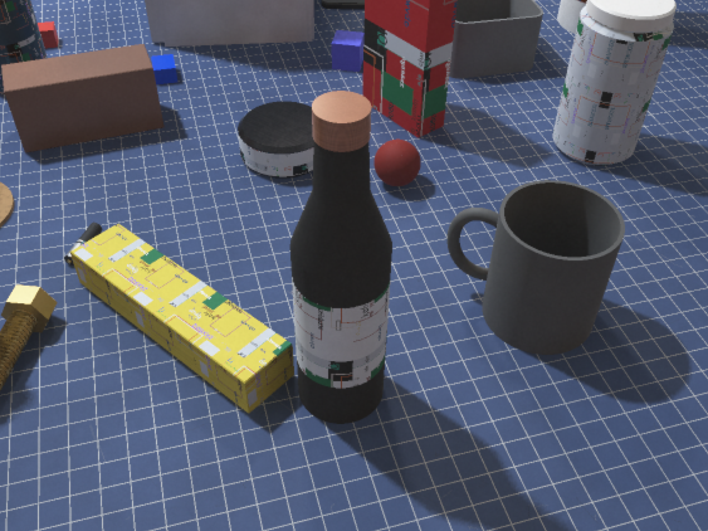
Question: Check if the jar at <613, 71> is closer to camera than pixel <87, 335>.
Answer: Nope.

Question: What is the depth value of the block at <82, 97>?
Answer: 73.0 centimeters.

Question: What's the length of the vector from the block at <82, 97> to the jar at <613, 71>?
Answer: 48.4 centimeters.

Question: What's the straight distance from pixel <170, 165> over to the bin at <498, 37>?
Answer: 37.7 centimeters.

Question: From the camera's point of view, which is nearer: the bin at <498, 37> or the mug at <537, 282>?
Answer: The mug.

